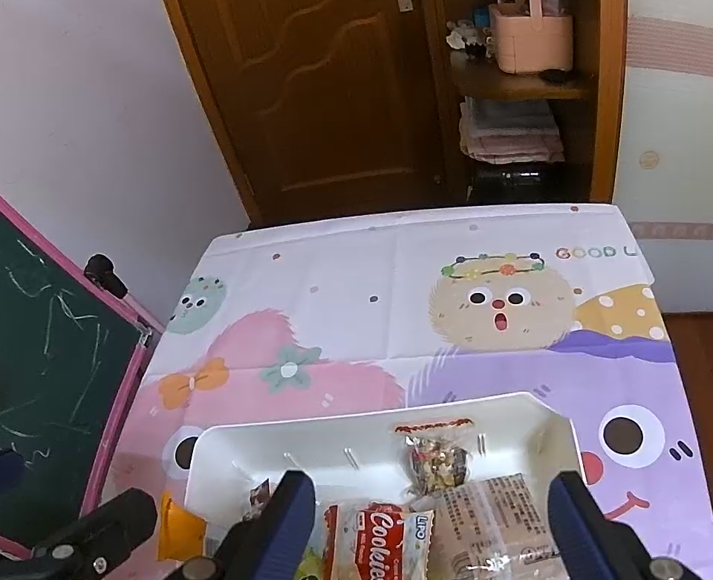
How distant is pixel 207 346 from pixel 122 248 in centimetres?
81.7

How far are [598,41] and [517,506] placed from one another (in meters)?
0.846

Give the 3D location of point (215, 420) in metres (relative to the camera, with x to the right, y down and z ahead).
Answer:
(-0.168, 0.145, 0.496)

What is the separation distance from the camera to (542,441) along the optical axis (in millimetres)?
350

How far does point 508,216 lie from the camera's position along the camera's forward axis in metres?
0.624

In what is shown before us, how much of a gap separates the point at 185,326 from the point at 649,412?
602 millimetres

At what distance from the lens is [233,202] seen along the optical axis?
183.5cm

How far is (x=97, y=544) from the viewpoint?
105mm

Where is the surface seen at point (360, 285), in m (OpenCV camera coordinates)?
(0.005, -0.006, 0.592)

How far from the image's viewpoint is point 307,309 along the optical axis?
58.5cm

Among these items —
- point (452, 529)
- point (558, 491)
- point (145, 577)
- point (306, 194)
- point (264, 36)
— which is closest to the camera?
point (558, 491)

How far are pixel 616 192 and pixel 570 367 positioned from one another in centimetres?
72.7

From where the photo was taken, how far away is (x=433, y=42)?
133.6cm

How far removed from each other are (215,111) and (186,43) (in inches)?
12.13

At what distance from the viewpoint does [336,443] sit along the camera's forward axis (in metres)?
0.380

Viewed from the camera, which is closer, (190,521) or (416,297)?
(190,521)

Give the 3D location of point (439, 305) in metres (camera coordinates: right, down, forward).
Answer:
(0.097, 0.018, 0.529)

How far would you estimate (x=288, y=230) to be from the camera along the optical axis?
2.407ft

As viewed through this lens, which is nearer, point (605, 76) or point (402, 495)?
point (402, 495)

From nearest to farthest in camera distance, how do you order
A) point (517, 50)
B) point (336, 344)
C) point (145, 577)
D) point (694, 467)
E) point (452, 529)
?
point (452, 529) → point (694, 467) → point (145, 577) → point (336, 344) → point (517, 50)

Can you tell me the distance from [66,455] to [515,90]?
44.50 inches

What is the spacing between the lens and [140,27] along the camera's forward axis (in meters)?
1.206

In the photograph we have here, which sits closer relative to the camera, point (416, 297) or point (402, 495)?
point (402, 495)
